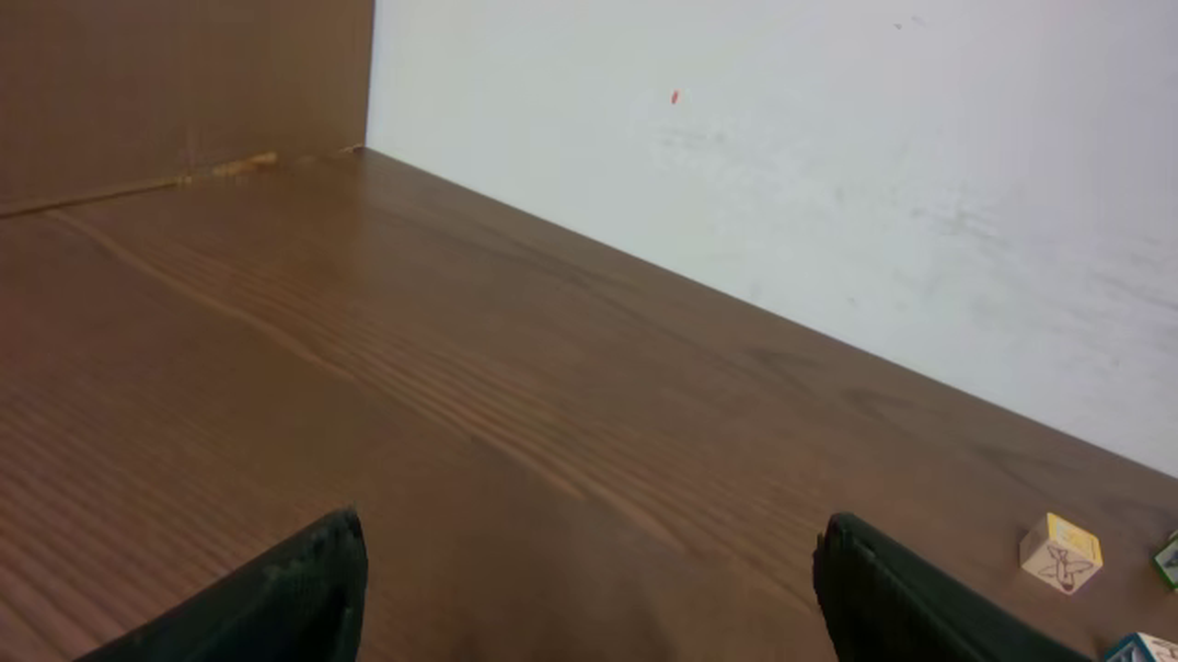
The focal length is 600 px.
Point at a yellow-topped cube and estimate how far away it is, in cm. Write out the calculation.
Position in the image: (1061, 558)
Edges: (1045, 580), (1077, 526)
Size in the image = sqrt((1077 - 1045)**2 + (580 - 526)**2) = 63 px
Real size ~ 4.0 cm
Distance from the camera = focal length * real size / size in the image = 600 * 4.0 / 63 = 38.1 cm
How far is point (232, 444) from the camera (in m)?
0.305
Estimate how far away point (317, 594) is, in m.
0.079
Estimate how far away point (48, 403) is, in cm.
29.7
